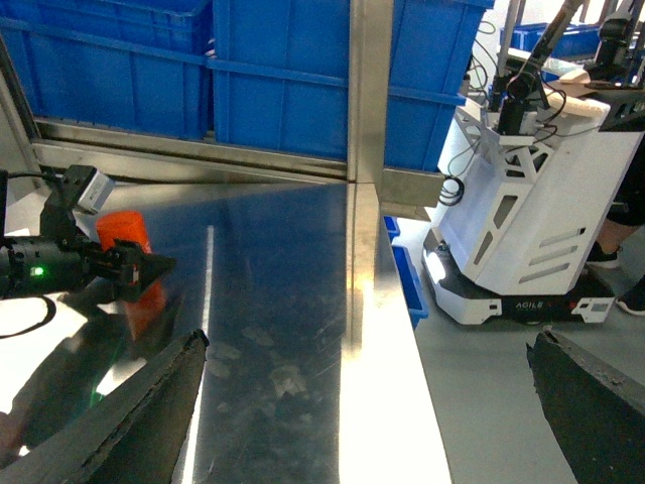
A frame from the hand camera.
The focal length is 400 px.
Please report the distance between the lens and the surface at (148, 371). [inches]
Approximately 3.3 inches
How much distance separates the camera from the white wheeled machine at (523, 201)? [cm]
Approximately 141.7 centimetres
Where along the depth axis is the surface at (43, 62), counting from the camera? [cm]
Approximately 77.5 centimetres
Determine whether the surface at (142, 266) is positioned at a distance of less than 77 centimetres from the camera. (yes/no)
Yes
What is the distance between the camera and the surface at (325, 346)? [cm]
Approximately 38.8 centimetres
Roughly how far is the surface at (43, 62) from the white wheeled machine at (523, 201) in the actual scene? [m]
Approximately 1.408 metres
